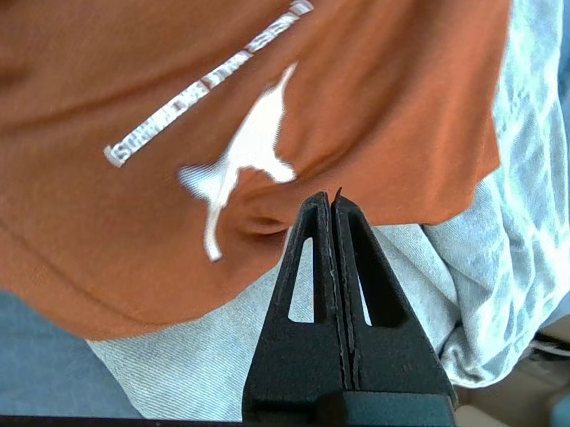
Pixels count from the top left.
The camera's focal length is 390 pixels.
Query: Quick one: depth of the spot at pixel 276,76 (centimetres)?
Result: 17.6
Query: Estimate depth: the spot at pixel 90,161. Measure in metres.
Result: 0.147
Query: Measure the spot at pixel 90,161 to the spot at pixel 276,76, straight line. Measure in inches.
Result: 3.4
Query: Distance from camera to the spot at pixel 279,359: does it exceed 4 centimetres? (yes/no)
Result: Yes.
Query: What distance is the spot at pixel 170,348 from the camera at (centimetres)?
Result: 18.1
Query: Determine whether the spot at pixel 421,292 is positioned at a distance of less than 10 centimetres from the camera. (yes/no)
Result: No.
